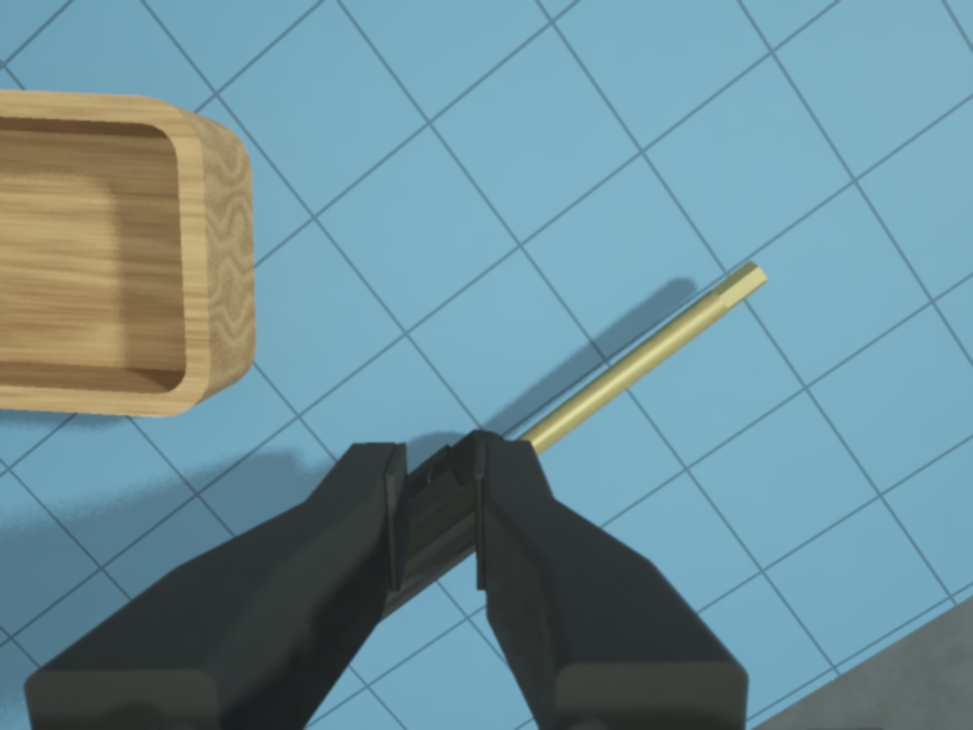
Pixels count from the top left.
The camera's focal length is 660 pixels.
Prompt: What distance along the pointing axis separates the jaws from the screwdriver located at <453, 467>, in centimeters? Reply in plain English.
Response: The remaining forward travel before the fingers are even with the screwdriver located at <453, 467> is 0.7 cm.

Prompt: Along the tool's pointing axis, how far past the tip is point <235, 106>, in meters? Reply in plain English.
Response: The along-axis distance from the fingertips to point <235, 106> works out to 0.026 m.

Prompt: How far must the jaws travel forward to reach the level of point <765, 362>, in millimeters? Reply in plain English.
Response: The remaining forward travel before the fingers are even with point <765, 362> is 23 mm.

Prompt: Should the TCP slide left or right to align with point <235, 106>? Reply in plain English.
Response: In the photo, point <235, 106> is found to the left of the gripper.

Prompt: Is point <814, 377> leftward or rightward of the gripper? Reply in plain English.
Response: Relative to my fingers, point <814, 377> is on my right.

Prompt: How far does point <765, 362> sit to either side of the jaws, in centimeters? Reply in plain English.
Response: The left/right displacement of point <765, 362> relative to the tool tip is 7.3 cm right.

